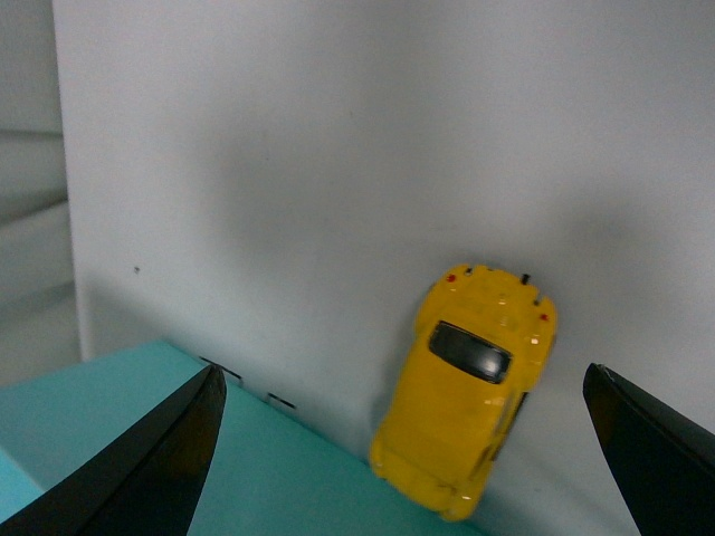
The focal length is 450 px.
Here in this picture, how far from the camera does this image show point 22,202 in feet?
0.899

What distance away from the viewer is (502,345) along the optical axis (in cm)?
13.8

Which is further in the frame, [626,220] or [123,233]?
[123,233]

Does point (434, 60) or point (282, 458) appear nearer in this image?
point (434, 60)

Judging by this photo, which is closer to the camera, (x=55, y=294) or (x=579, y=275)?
(x=579, y=275)

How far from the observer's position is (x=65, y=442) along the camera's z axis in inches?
7.33

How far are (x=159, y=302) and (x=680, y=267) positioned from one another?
26.4cm

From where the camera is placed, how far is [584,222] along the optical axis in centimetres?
15.1

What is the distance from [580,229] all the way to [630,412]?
3.29 inches

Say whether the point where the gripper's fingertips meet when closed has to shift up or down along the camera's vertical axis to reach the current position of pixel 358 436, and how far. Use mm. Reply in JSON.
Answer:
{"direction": "down", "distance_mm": 60}

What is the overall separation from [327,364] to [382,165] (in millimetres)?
100

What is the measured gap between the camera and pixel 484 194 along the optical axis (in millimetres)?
167

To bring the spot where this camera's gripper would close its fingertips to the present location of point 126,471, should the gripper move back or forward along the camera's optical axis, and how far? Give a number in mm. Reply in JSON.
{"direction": "back", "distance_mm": 35}

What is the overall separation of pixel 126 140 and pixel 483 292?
0.219 m

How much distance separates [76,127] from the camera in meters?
0.271

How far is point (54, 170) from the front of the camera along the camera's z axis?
0.286 meters

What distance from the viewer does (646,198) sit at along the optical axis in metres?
0.140

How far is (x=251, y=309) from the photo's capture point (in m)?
0.238

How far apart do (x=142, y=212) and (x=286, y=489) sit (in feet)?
0.582

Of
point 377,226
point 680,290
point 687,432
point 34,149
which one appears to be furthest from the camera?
point 34,149

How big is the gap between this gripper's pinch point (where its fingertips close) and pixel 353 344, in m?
0.111

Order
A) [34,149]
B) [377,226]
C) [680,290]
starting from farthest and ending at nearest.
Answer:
[34,149]
[377,226]
[680,290]

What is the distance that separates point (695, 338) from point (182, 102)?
0.241m

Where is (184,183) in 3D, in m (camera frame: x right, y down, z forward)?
(-0.093, -0.049, 0.240)

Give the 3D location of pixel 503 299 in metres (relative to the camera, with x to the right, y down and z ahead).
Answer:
(0.047, 0.008, 0.144)

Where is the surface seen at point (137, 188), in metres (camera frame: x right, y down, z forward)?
(-0.128, -0.050, 0.259)

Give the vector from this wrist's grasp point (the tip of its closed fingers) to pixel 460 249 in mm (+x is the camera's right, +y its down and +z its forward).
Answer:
(32, -31, 74)
